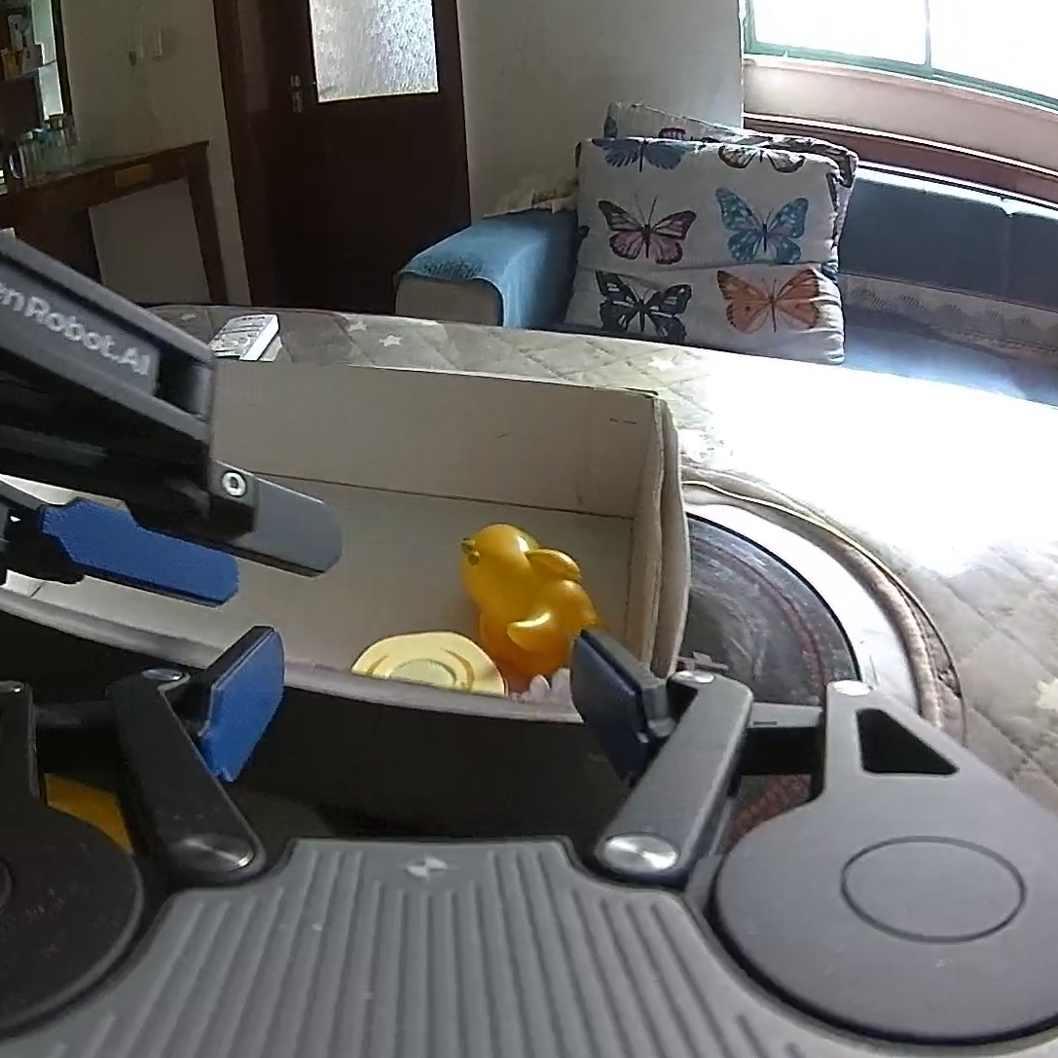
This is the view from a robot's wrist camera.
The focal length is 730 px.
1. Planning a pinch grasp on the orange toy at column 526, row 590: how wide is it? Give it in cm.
4.0
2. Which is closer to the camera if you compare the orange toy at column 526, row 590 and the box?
orange toy
